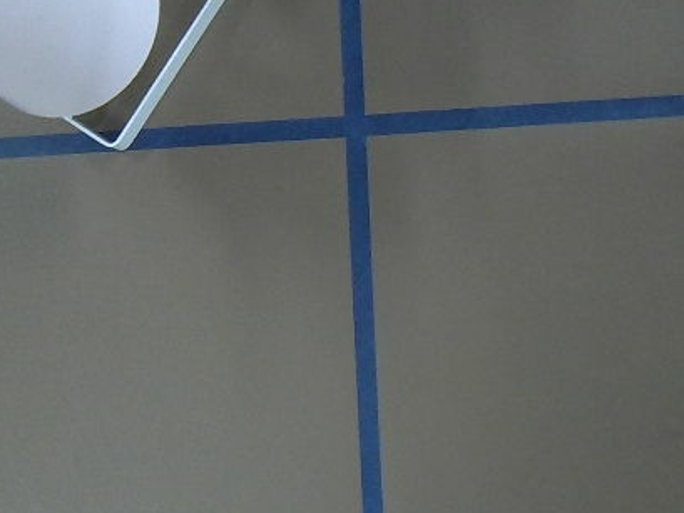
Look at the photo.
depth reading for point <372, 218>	36.6 cm
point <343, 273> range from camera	36.7 cm
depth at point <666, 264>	35.5 cm
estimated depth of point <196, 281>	37.3 cm
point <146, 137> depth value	37.4 cm
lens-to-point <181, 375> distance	37.4 cm
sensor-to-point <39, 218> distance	37.8 cm
